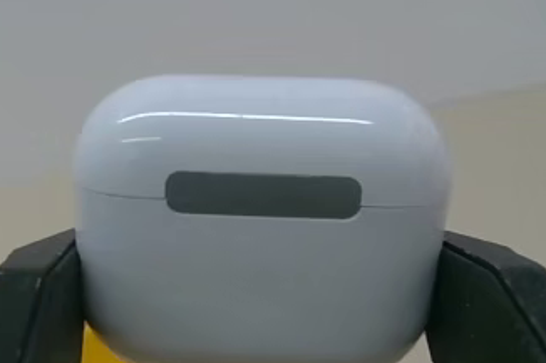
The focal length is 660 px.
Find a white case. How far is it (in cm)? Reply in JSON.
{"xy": [262, 226], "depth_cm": 8.4}
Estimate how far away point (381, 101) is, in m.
0.084
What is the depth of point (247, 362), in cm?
9.0
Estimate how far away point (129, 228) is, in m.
0.087
